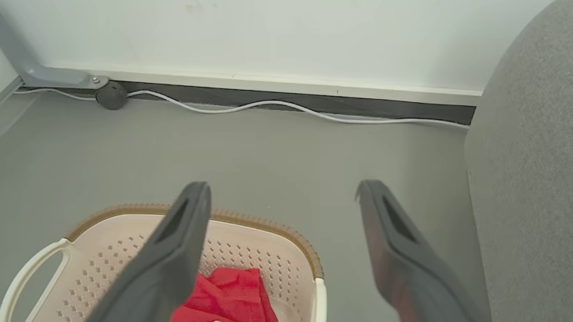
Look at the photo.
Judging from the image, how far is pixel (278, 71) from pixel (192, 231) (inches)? ~22.0in
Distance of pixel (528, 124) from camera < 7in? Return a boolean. false
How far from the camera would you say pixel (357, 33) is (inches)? ~21.9in
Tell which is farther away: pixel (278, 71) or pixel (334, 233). pixel (278, 71)
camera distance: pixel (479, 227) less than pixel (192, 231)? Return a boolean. false
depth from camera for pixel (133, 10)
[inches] ~23.3in
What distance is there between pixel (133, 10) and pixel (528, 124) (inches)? ~21.9in
